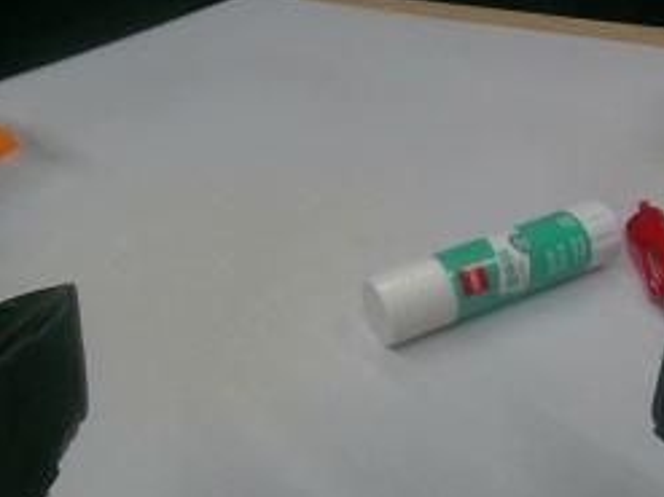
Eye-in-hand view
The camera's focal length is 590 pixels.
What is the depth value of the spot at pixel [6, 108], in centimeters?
Roughly 47 cm.
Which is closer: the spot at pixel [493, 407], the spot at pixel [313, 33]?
Looks like the spot at pixel [493, 407].
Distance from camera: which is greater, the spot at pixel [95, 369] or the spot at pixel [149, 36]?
The spot at pixel [149, 36] is more distant.
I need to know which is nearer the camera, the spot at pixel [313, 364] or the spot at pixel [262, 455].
I'd say the spot at pixel [262, 455].
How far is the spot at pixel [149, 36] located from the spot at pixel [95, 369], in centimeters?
~47 cm
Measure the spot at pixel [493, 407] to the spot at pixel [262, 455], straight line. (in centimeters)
Around 7 cm.
